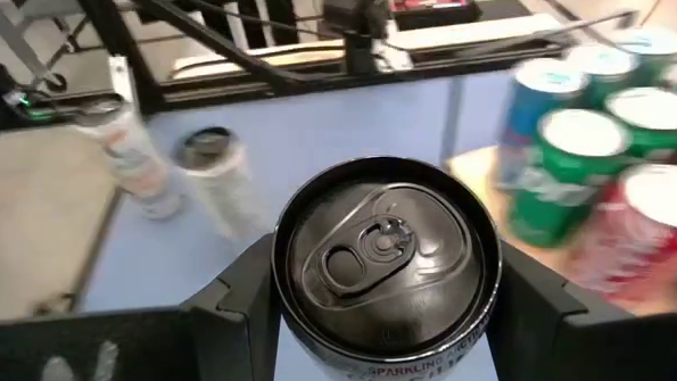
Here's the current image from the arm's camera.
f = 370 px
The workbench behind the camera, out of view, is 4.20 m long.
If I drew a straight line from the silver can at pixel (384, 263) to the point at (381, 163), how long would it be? About 0.028 m apart.
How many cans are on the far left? There are two cans on the far left.
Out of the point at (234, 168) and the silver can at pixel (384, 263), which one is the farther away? That would be the point at (234, 168).
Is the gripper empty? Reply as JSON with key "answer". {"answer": "no"}
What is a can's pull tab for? Opening the can.
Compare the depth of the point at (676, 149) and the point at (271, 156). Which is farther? Probably the point at (271, 156).
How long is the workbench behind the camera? The workbench behind the camera is 4.20 m long.
